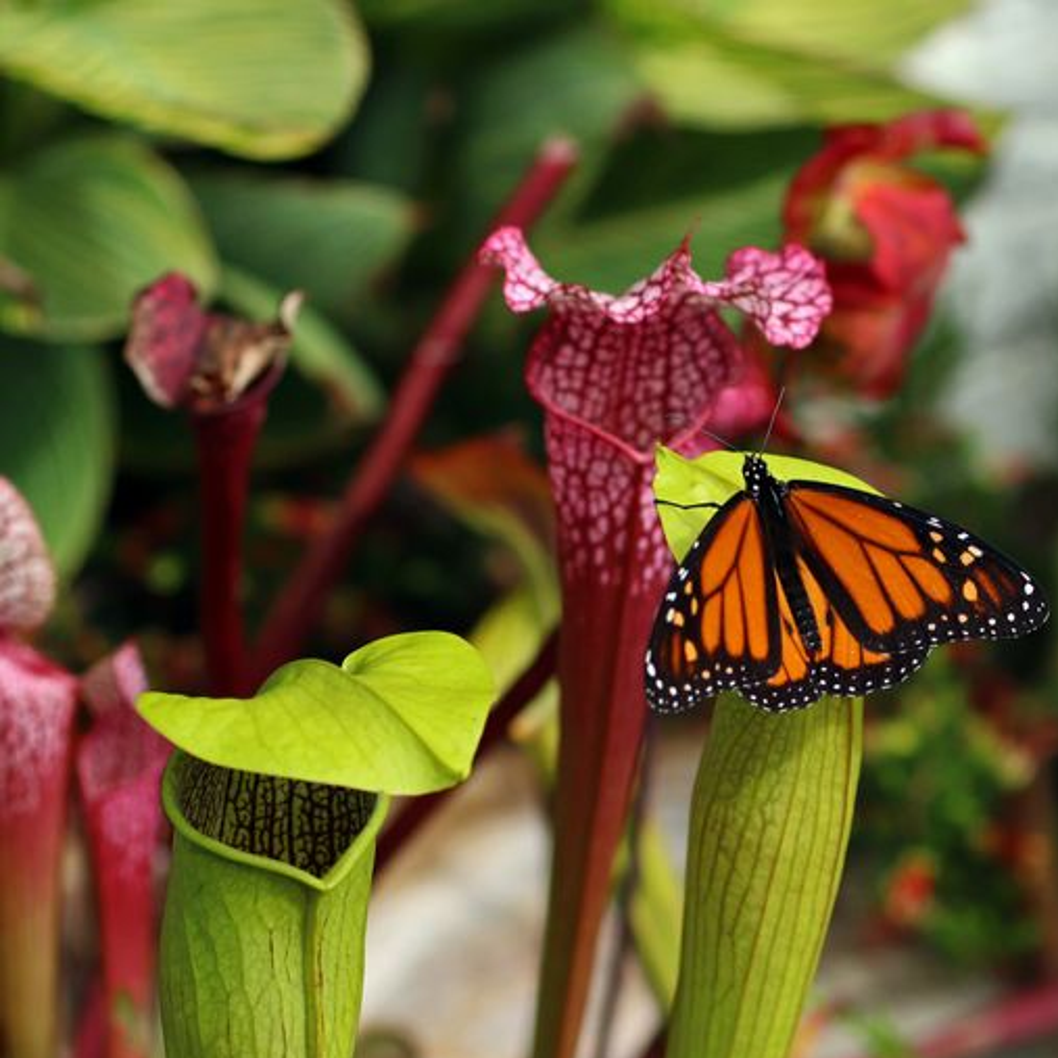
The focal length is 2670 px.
Looking at the monarch butterfly and the maroon stem at 403,420, the camera sits closer to the monarch butterfly.
